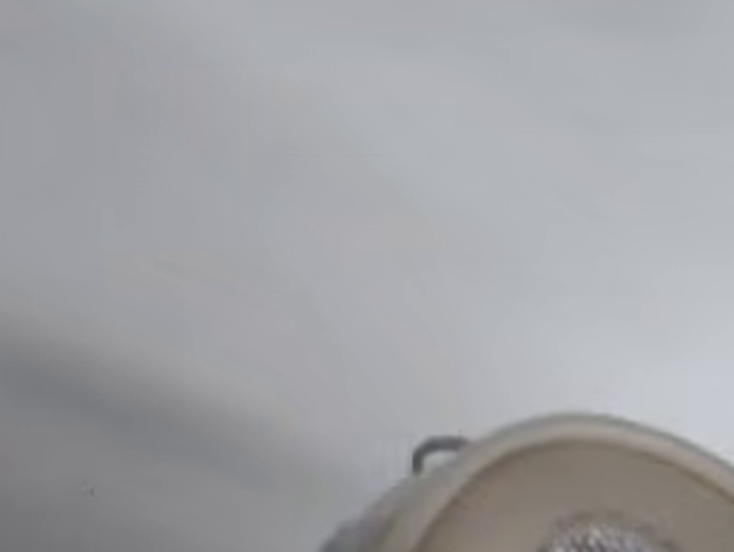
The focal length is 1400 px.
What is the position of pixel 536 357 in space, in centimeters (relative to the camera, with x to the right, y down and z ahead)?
(4.2, 2.0, 35.0)

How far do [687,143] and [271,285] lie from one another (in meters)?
0.130

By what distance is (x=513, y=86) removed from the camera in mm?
380

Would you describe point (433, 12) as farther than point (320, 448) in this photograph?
Yes

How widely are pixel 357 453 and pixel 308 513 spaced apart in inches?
0.76

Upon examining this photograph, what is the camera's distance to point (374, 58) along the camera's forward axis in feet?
1.212

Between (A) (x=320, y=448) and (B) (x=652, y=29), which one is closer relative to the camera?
(A) (x=320, y=448)

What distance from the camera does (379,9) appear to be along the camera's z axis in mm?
376

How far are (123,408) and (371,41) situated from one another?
12.3 centimetres

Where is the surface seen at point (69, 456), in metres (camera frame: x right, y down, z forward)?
(-0.065, 0.040, 0.302)

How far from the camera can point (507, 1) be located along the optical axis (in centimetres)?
39.1

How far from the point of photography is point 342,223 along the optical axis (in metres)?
0.347

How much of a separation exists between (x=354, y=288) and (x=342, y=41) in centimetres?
7.0

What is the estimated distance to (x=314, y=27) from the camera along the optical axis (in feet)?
1.205

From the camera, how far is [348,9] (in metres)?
0.373

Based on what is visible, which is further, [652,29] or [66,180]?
[652,29]

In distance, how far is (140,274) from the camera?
324 mm

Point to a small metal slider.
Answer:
[436,450]
